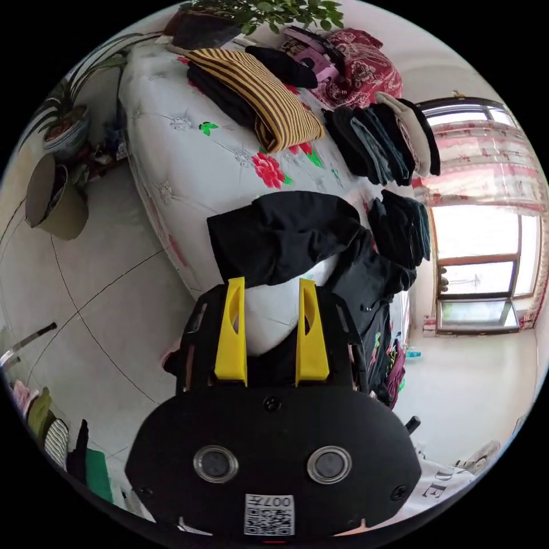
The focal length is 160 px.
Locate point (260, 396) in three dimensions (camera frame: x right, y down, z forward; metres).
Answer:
(-0.006, 0.041, 0.048)

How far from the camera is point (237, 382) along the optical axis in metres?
0.061

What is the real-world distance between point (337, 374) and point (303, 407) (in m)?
0.024

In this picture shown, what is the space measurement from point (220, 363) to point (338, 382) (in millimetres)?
52

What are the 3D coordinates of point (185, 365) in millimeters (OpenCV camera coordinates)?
(-42, 40, 61)

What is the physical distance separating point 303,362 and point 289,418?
2.7cm

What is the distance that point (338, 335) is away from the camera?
0.255ft

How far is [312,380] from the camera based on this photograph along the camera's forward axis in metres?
0.061

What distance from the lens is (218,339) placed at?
74mm

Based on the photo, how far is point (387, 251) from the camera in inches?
23.17

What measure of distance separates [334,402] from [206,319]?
74 mm

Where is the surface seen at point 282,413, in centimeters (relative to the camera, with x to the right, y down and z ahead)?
(0.2, 4.5, 4.3)

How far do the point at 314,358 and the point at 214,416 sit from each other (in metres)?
0.048

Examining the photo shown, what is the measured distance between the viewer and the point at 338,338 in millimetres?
76

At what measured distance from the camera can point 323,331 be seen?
0.080 metres

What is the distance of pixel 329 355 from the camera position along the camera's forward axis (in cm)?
6.9

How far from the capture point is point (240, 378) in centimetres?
6.1

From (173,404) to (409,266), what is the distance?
32.32 inches
